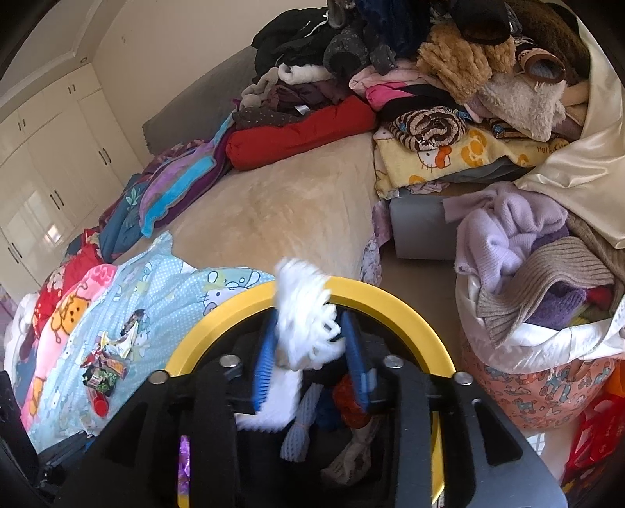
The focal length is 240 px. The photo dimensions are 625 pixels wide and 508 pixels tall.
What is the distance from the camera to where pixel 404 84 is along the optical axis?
0.506 m

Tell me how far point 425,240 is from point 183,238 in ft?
2.244

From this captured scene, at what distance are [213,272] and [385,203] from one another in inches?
22.77

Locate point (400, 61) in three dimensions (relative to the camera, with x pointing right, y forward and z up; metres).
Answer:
(0.230, 0.428, 0.500)

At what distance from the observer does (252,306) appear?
243 millimetres

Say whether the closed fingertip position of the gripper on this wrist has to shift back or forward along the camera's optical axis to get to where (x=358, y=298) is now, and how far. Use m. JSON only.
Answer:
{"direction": "forward", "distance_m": 0.079}

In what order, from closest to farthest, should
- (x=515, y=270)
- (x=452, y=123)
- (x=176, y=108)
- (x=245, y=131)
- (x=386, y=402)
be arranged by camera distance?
(x=386, y=402) → (x=515, y=270) → (x=452, y=123) → (x=245, y=131) → (x=176, y=108)

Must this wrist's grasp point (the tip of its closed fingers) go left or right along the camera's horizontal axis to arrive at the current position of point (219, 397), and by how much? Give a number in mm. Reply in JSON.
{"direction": "left", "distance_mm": 29}

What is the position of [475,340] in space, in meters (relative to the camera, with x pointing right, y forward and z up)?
(0.244, 0.278, -0.124)

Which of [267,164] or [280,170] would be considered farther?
[267,164]

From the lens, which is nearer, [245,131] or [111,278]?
[111,278]

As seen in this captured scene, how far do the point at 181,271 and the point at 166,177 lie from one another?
517 mm

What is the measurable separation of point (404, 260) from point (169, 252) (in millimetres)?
710

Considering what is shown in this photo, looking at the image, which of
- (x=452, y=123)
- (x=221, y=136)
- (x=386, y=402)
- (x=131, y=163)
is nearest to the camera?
(x=386, y=402)

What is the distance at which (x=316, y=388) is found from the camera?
34.0cm

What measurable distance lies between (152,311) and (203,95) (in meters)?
1.603

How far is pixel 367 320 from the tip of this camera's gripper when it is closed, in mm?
101

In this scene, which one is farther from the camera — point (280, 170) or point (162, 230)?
point (162, 230)

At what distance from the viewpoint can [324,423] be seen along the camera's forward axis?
0.320 meters

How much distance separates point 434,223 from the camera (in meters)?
0.610

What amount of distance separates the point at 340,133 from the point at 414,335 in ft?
2.118

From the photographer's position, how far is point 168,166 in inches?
29.27

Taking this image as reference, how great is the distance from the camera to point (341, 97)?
0.665 metres

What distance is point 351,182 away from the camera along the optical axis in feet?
1.908

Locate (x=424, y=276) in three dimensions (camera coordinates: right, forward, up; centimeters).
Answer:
(35.7, 69.1, -6.2)

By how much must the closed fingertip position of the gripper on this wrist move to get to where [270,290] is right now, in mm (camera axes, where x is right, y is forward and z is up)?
(-43, 117, 2)

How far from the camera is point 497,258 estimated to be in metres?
0.281
